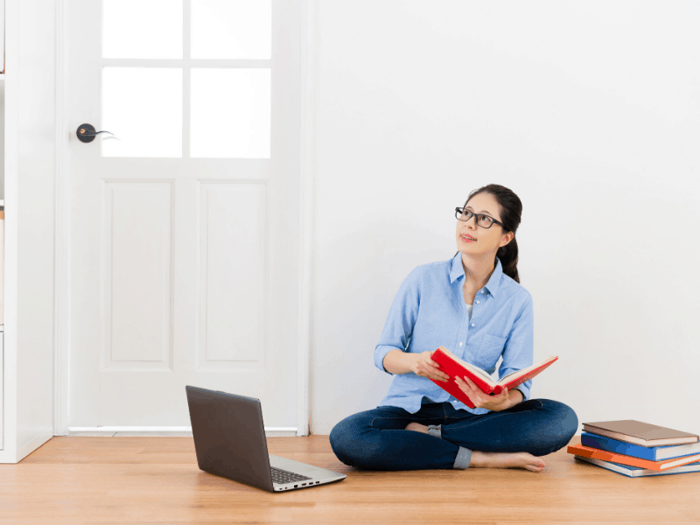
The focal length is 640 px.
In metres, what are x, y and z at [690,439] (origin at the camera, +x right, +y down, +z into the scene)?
(1.00, 0.52, 1.91)

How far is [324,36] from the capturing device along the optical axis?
226 centimetres

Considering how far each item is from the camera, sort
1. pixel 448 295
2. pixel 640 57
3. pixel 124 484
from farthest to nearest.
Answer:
1. pixel 640 57
2. pixel 448 295
3. pixel 124 484

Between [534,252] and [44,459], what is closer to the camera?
[44,459]

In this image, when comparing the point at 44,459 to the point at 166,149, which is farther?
the point at 166,149

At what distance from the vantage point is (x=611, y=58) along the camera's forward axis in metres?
2.33

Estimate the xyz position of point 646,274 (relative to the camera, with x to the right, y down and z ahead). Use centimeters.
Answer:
(108, 4, 235)

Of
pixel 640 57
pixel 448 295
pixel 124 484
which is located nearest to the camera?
pixel 124 484

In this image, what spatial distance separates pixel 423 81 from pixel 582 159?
0.64 metres

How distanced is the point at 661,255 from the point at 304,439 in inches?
57.0

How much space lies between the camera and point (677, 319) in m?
2.36

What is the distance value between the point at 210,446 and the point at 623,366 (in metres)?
1.50

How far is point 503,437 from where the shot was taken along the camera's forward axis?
6.05 feet

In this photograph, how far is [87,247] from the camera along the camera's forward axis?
7.43 feet

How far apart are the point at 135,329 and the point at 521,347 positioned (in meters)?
1.33

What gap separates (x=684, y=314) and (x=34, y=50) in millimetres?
2414

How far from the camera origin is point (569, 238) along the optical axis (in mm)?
2331

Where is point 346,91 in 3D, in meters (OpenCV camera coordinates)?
(-0.01, -0.61, 2.27)

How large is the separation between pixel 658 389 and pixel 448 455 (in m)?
0.99

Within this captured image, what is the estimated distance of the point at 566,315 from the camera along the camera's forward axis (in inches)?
91.8

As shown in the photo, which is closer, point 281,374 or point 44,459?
point 44,459

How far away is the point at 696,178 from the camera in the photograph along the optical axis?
7.73 ft

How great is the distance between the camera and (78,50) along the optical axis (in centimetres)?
226
